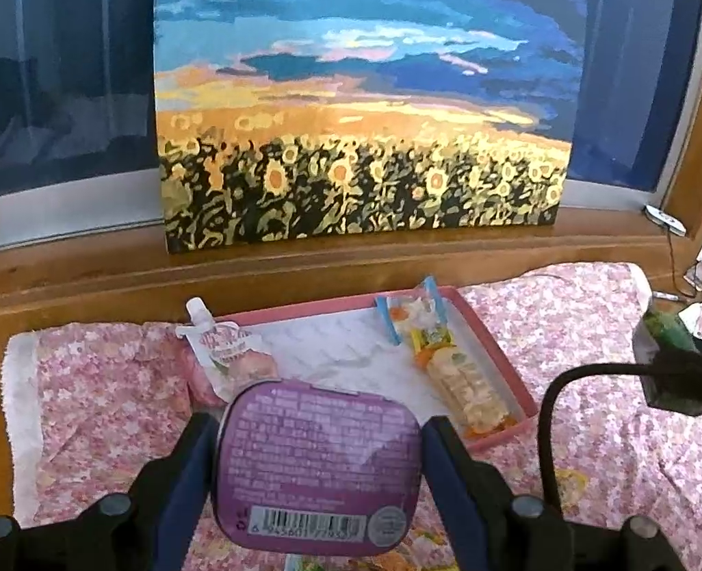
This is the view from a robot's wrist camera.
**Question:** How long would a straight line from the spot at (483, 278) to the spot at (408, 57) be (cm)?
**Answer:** 26.4 centimeters

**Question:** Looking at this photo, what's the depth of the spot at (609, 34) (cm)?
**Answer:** 48.2 centimeters

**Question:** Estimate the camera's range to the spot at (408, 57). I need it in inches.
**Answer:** 14.0 inches

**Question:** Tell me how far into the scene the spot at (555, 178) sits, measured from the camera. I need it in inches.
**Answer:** 19.8 inches

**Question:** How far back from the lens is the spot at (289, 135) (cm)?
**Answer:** 35.4 centimeters

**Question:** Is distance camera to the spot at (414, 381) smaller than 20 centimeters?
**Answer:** nope

